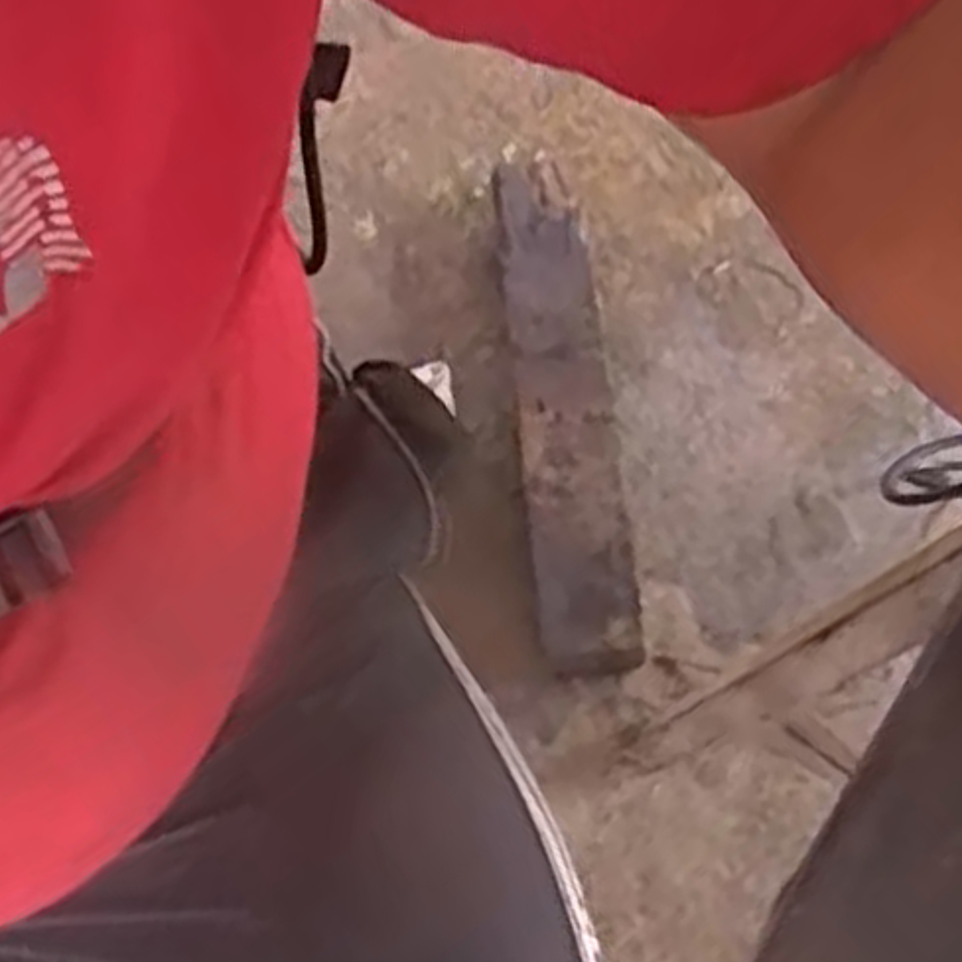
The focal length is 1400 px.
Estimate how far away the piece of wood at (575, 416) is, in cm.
98.8
